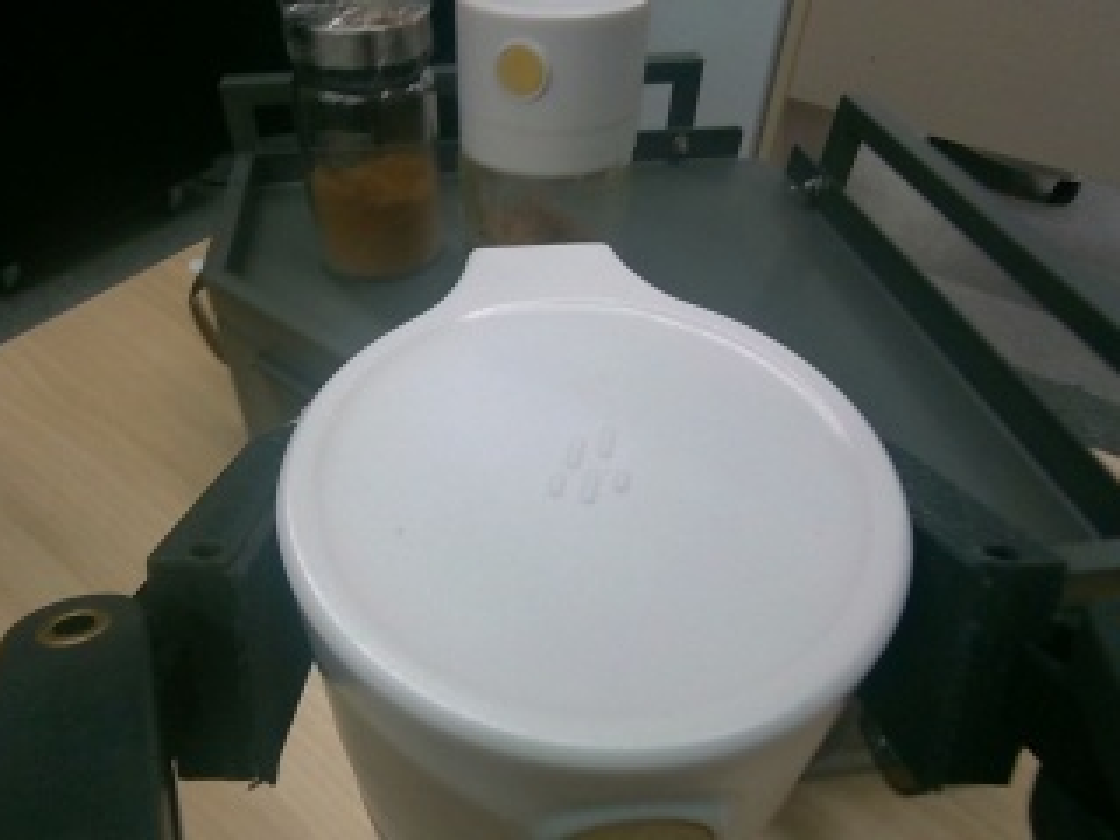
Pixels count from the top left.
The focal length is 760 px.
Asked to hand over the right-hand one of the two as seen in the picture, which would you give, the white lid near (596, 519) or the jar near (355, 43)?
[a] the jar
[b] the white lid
[b]
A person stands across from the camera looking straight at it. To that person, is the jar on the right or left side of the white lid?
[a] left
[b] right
[b]
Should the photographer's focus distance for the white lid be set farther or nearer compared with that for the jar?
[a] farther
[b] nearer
[b]
